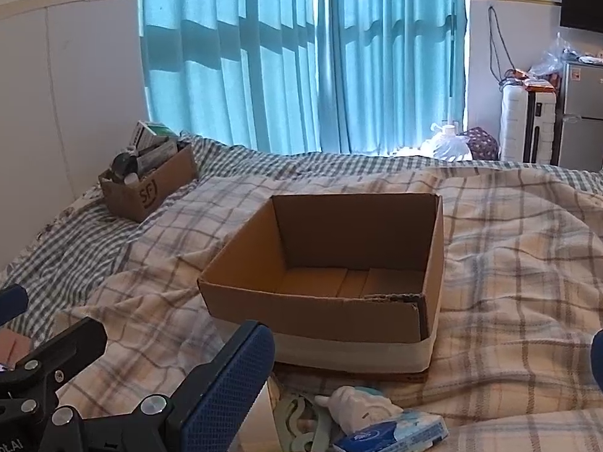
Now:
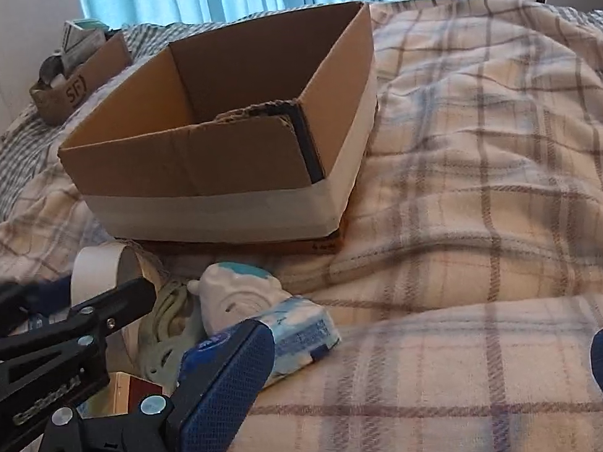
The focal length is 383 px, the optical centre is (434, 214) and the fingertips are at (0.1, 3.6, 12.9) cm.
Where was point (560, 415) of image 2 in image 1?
out of view
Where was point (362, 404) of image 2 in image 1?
out of view
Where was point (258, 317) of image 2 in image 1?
[393, 422]
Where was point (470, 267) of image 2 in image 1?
[516, 393]
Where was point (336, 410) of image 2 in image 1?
out of view
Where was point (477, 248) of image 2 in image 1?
[520, 382]
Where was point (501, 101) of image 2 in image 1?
[534, 272]
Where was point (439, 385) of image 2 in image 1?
out of view
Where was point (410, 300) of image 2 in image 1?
[479, 413]
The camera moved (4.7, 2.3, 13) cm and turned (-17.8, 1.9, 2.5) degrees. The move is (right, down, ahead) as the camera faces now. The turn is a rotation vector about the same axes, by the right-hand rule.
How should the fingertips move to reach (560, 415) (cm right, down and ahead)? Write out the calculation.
Same point in image 1: out of view, so can't triangulate
Estimated depth ~ 12.7 cm
Right of the camera ~ 4.9 cm
Down from the camera ~ 7.7 cm
Offset = (right, down, depth) - fingertips = (4.9, 7.7, 12.7) - (0.1, 3.6, 12.9) = (4.8, 4.1, -0.2) cm
Is that point where the fingertips would close? no
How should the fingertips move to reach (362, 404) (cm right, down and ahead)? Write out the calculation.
Same point in image 1: out of view, so can't triangulate
Estimated depth ~ 13.3 cm
Right of the camera ~ -2.8 cm
Down from the camera ~ 7.3 cm
Offset = (right, down, depth) - fingertips = (-2.8, 7.3, 13.3) - (0.1, 3.6, 12.9) = (-2.9, 3.7, 0.4) cm
Is that point where the fingertips would close? no
